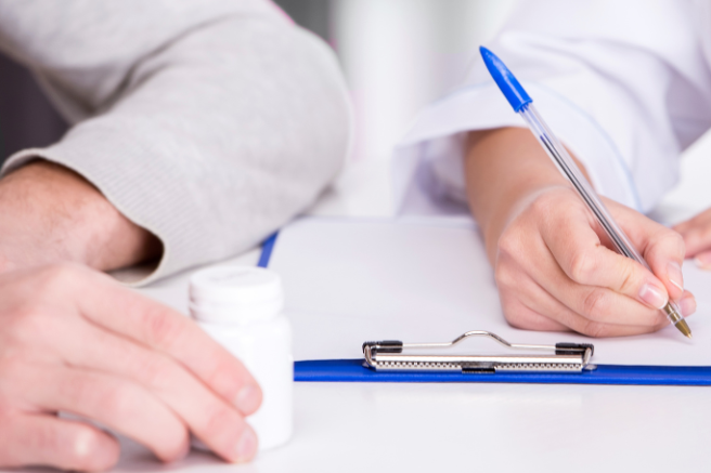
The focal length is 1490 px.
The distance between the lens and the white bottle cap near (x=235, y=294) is 53.3 cm.
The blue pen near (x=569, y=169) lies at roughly 64.5 cm from the camera.
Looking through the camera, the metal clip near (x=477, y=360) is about 62.1 cm away.
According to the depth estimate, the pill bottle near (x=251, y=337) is 53.7 cm from the camera.
